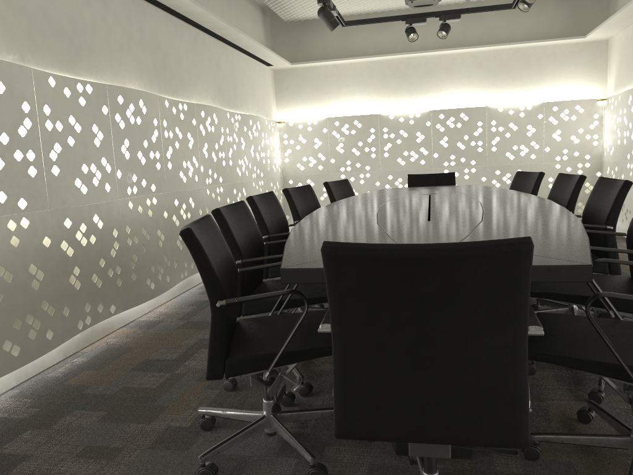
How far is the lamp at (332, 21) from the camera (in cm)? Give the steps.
Endpoints: (333, 6), (333, 30)
Real size ≈ 18.6 cm
Apparent size = 30 − 6 = 24 px
Focal length ≈ 550 px
Distance from the camera = focal length × real size ÷ apparent size = 550 × 18.6 ÷ 24 = 426.2 cm
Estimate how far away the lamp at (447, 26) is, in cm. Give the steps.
Endpoints: (458, 13), (440, 38)
Real size ≈ 26.3 cm
Apparent size = √((458 − 440)² + (38 − 13)²) = 31 px
Distance from the camera = focal length × real size ÷ apparent size = 550 × 26.3 ÷ 31 = 466.6 cm
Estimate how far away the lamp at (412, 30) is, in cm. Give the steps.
Endpoints: (414, 17), (414, 41)
Real size ≈ 20.4 cm
Apparent size = 41 − 17 = 24 px
Distance from the camera = focal length × real size ÷ apparent size = 550 × 20.4 ÷ 24 = 467.5 cm
